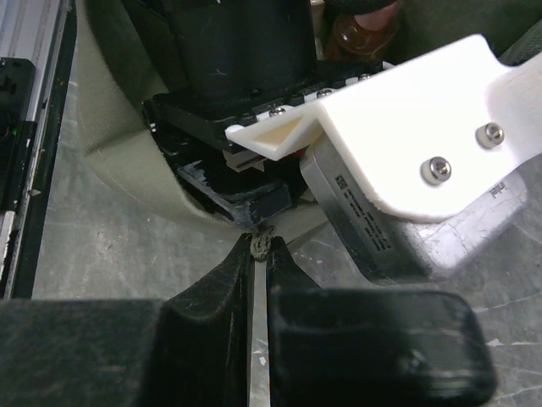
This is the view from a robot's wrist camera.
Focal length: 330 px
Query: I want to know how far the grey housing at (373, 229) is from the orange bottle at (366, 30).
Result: about 10.1 inches
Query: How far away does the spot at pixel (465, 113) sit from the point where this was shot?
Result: about 3.0 inches
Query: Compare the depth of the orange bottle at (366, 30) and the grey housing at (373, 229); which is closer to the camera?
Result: the grey housing
